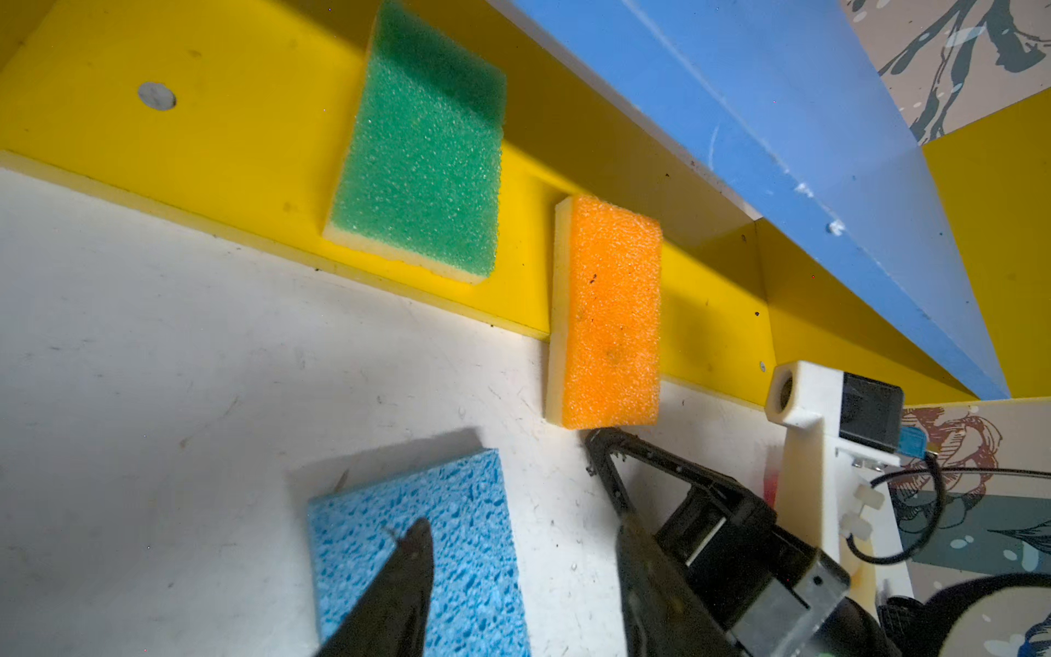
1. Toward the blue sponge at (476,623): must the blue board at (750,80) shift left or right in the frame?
left
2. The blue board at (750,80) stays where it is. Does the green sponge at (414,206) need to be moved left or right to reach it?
right
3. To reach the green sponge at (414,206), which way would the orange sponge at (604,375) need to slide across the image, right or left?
left
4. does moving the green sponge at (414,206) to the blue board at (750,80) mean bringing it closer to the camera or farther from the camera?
closer
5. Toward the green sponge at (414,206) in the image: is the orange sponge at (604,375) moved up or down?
up
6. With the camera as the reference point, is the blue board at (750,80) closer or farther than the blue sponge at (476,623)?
closer
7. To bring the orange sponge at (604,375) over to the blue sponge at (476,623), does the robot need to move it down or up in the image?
down
